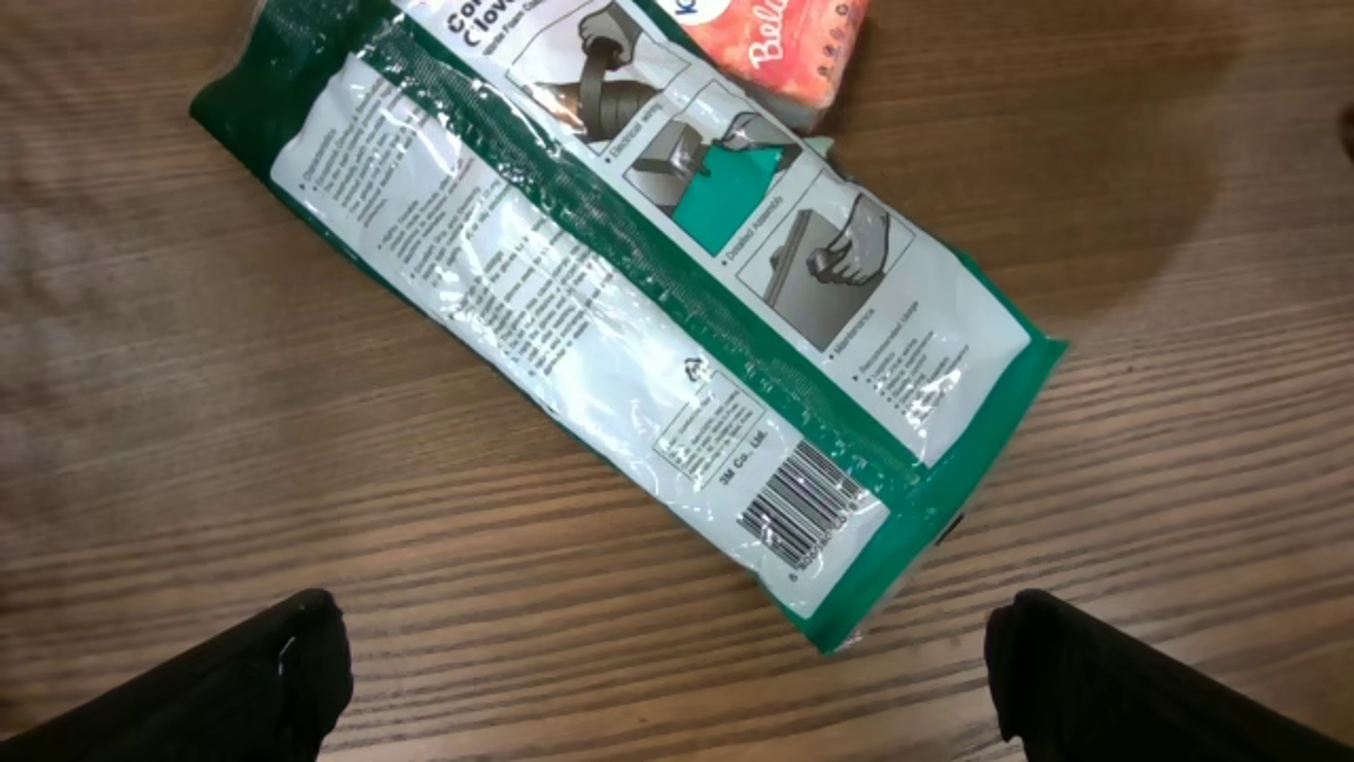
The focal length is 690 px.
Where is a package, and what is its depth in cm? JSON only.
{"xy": [792, 363], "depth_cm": 22.5}
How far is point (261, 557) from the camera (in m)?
0.237
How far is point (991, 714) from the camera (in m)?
0.272
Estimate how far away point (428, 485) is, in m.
0.247
